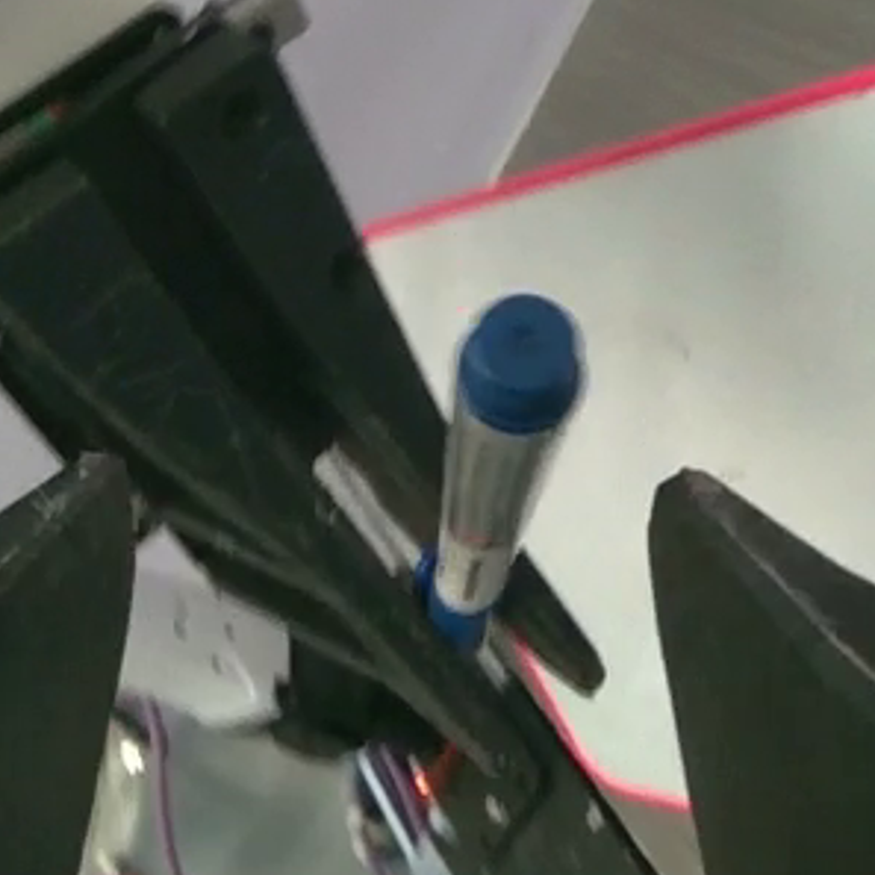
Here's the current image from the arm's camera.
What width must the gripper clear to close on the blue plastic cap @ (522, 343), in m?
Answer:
0.010 meters
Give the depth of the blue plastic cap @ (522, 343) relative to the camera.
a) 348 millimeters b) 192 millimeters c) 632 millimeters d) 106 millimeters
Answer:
d)
